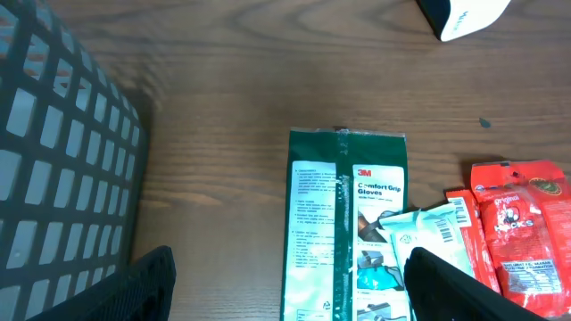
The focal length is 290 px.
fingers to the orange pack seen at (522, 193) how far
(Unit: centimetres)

32.3 centimeters

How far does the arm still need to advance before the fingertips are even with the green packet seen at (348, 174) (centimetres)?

22.1 centimeters

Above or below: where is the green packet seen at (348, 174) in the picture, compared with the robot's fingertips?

above

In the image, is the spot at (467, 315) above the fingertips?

no

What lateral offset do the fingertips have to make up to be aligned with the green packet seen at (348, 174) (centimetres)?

right by 7.0 centimeters

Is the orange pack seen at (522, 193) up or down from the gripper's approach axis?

down

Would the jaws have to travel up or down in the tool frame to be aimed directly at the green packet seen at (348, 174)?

down

